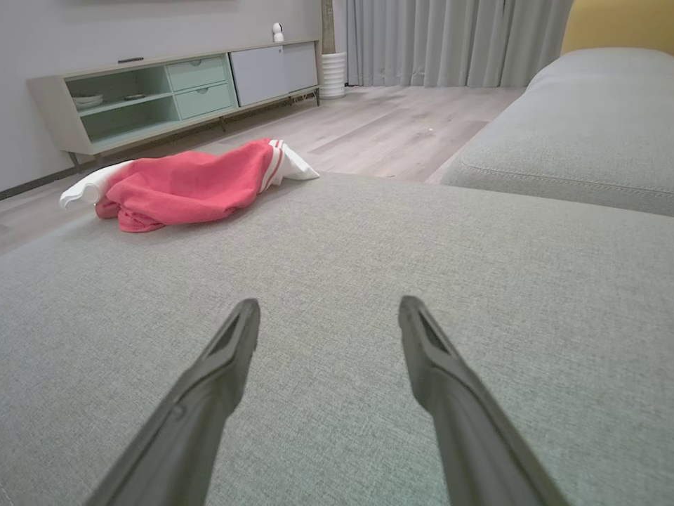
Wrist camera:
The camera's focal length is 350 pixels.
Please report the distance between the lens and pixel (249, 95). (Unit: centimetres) 245.8 centimetres
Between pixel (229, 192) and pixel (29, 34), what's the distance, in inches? 84.9 inches
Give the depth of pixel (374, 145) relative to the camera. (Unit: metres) 1.960 metres
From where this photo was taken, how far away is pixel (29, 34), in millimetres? 1657 millimetres
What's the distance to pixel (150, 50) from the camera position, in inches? 86.5 inches
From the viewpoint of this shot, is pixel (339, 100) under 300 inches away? yes
